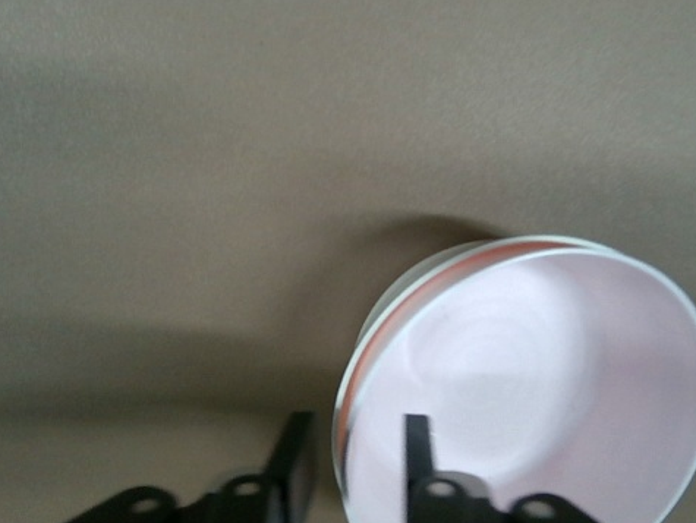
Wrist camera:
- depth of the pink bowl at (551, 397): 194 mm
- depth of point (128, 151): 179 mm
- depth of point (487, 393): 192 mm
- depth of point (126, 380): 194 mm
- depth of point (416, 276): 188 mm
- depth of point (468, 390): 191 mm
